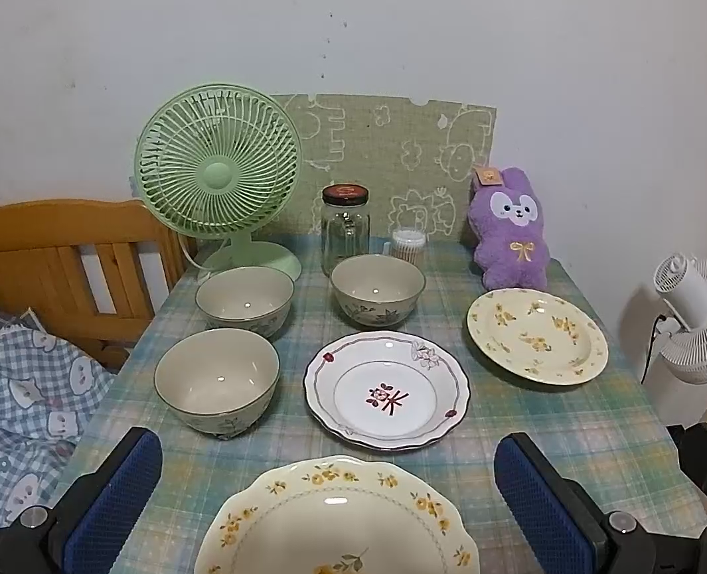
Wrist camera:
range to pixel (x=450, y=435): 400 mm
range to pixel (x=399, y=277): 571 mm
distance between pixel (x=189, y=439) and pixel (x=22, y=367): 648 mm
farther item, pixel (x=582, y=255) vs pixel (x=189, y=439): pixel (x=582, y=255)
far object pixel (x=62, y=298) vs pixel (x=22, y=367): pixel (x=62, y=298)
pixel (x=395, y=333) camera distance: 496 mm
